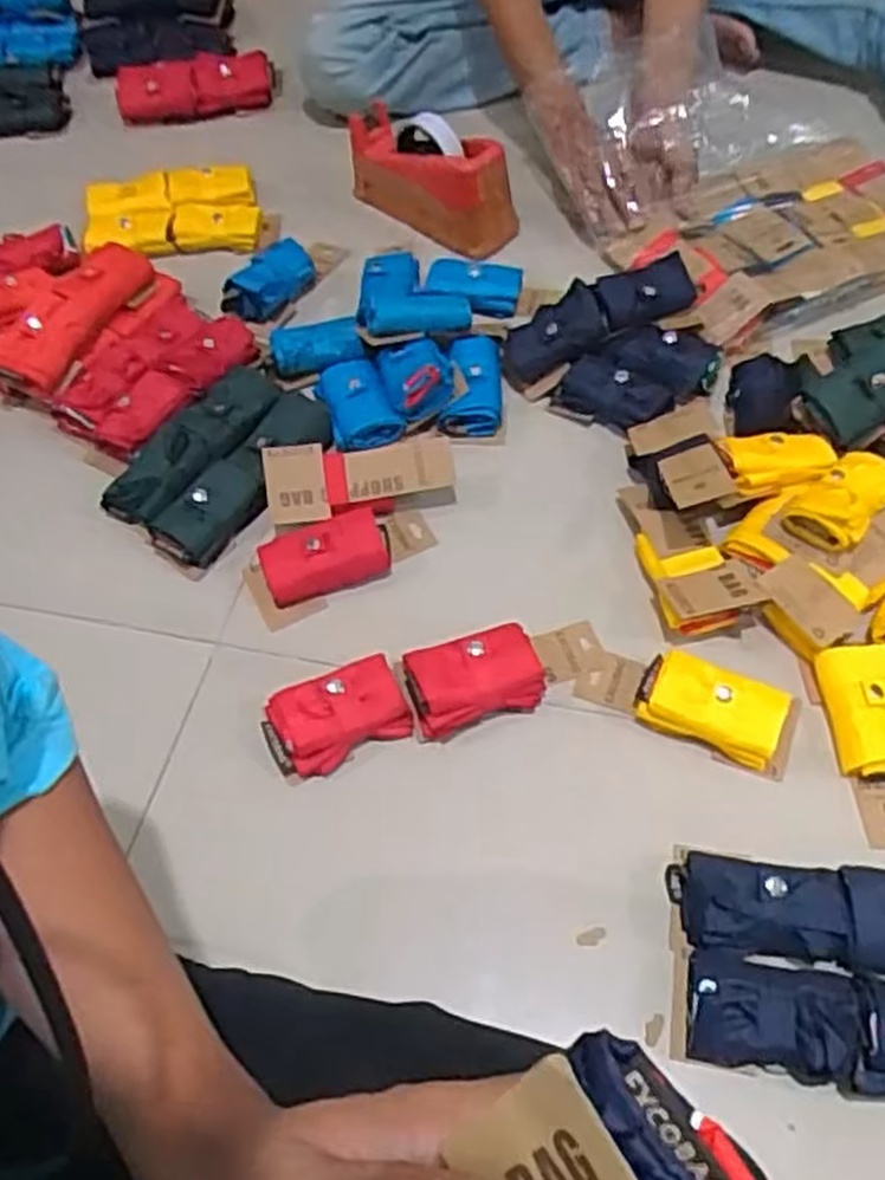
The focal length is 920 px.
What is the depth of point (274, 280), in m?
0.93
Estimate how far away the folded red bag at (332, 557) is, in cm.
76.3
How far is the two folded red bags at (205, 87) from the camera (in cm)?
113.2
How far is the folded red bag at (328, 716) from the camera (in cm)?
67.8
